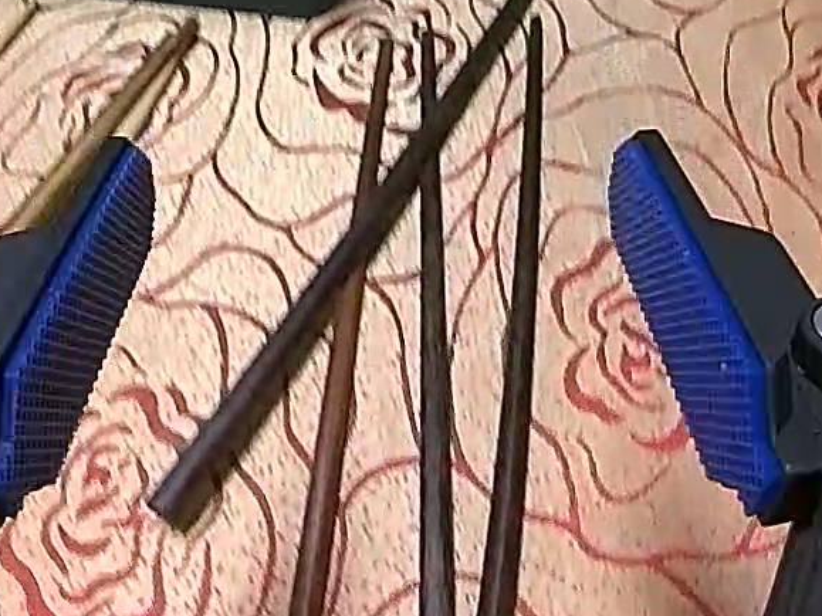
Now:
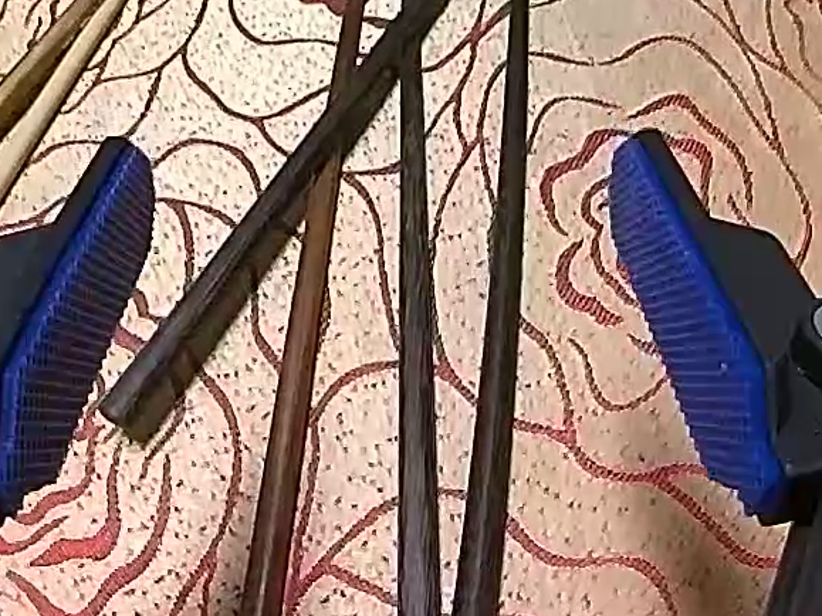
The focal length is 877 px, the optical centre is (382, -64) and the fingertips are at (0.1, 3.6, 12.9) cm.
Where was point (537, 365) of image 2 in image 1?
[545, 461]
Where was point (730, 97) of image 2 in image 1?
[730, 202]
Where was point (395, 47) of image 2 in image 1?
[416, 156]
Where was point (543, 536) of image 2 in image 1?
[548, 614]
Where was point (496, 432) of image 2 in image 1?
[507, 516]
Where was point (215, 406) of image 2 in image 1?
[251, 498]
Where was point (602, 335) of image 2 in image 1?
[606, 433]
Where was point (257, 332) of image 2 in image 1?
[289, 431]
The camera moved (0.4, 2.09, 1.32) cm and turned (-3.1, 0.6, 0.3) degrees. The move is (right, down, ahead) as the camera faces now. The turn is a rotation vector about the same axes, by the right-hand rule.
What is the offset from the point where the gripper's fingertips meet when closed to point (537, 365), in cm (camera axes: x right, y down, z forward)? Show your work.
Same point in image 1: (545, 461)
Lens distortion: too large to triangulate
Estimated depth ≈ 16.8 cm
Right of the camera ≈ 3.3 cm
Down from the camera ≈ 9.1 cm
Offset = (right, down, depth) - fingertips = (3.3, 9.1, 16.8) - (0.1, 3.6, 12.9) = (3.2, 5.5, 3.9) cm
If I closed now, would that point be between the fingertips? no
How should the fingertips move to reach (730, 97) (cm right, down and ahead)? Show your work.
Same point in image 1: (730, 202)
Lens distortion: too large to triangulate
Estimated depth ≈ 23.0 cm
Right of the camera ≈ 9.8 cm
Down from the camera ≈ 4.5 cm
Offset = (right, down, depth) - fingertips = (9.8, 4.5, 23.0) - (0.1, 3.6, 12.9) = (9.7, 0.9, 10.1) cm
If I closed now, would that point be between the fingertips? no
